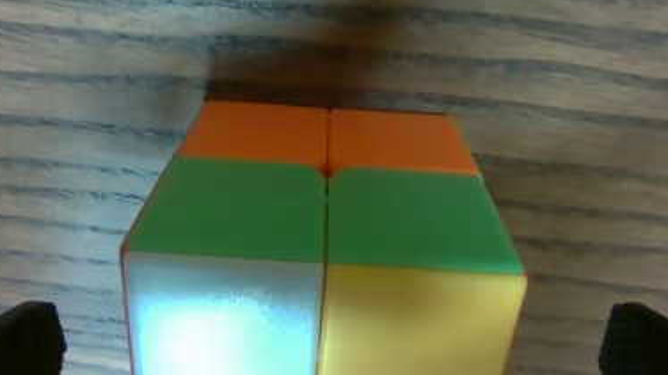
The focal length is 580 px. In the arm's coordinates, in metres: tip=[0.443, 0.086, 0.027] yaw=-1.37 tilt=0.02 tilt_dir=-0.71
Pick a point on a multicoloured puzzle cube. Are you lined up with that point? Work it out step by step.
Multicoloured puzzle cube: pixel (326, 276)
Where the gripper would land: (322, 337)
Gap right in the picture ≈ 0.000 m
Gap up in the picture ≈ 0.025 m
Picture right, in the arm's axes = (cos(yaw), sin(yaw)) = (cos(-1.37), sin(-1.37)) = (0.199, -0.980)
Picture up, in the arm's axes = (-sin(yaw), cos(yaw)) = (0.980, 0.199)
Move = gap right · picture right + gap up · picture up = 0.000 · (0.199, -0.980) + 0.025 · (0.980, 0.199) = (0.025, 0.005) m
New position = tip + move = (0.443, 0.086) + (0.025, 0.005) = (0.468, 0.091) m
Distance to move = √(0.025² + 0.005²) = 0.025 m
Lined up (within 0.02 m)? 0.025 ≥ 0.02, so no
